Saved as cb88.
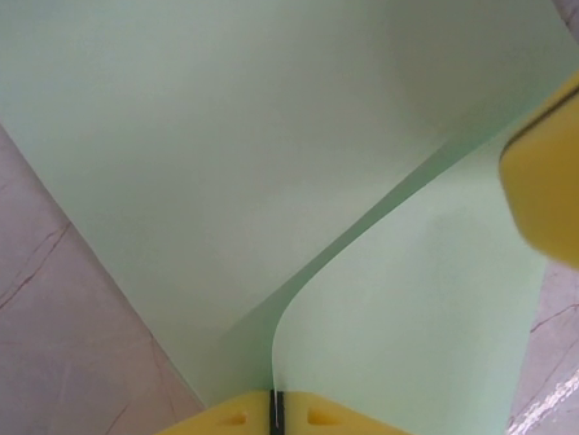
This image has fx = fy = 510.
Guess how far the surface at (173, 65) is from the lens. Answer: 8.3 cm
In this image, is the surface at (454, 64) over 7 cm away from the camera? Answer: yes
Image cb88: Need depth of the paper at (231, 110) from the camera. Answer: 8.7 cm
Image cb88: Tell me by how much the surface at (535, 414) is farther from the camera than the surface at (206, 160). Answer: 2.5 cm
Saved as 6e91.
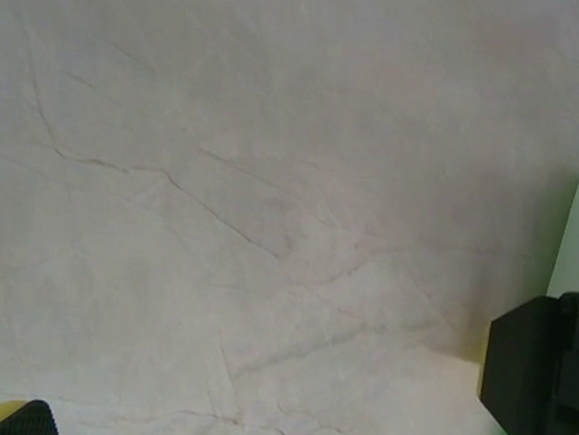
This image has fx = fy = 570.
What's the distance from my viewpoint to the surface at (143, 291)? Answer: 21.1 cm
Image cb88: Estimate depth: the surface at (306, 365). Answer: 9.5 cm
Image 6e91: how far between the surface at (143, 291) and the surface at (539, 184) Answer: 22.2 cm
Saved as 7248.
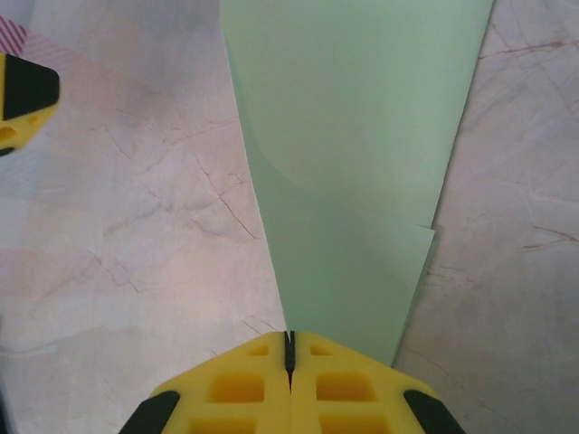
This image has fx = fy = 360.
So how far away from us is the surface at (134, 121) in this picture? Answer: 22.6 cm
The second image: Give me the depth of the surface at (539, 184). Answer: 31.0 cm
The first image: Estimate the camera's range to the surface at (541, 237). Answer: 6.9 cm
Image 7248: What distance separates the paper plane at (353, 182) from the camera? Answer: 11.4 cm
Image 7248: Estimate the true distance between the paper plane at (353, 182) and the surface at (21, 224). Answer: 37.4 cm
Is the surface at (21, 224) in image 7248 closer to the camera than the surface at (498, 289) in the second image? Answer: no
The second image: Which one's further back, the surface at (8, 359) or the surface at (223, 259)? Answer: the surface at (223, 259)
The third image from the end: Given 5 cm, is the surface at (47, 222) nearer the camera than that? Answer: no
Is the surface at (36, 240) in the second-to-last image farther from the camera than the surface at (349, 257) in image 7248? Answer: yes
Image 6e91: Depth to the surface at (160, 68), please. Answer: 21.4 cm
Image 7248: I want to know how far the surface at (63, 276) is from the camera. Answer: 25.9 cm
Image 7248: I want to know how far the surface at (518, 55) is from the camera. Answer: 8.9 cm
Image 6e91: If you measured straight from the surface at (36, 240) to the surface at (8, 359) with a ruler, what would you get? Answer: 4.0 cm
